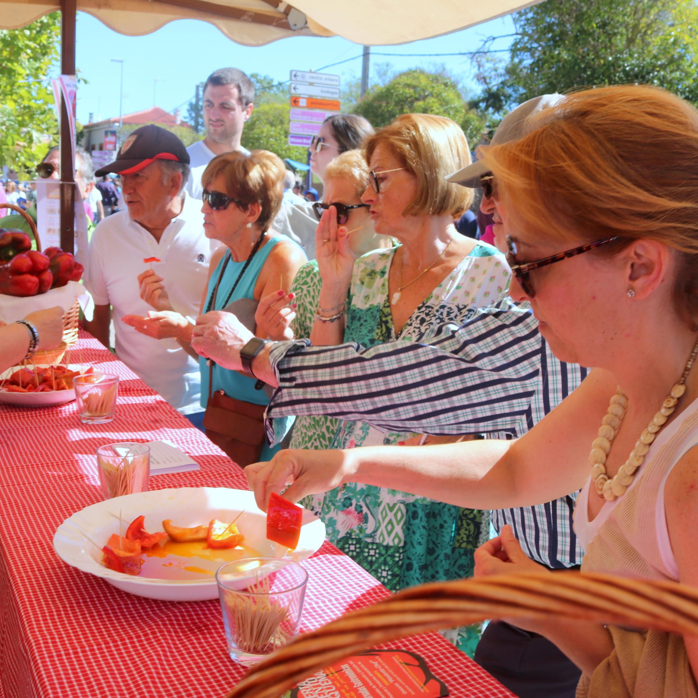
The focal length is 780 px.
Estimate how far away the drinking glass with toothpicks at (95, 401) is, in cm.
246.5
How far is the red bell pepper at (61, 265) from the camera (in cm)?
296.9
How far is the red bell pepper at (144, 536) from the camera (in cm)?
151.4
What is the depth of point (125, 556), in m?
1.43
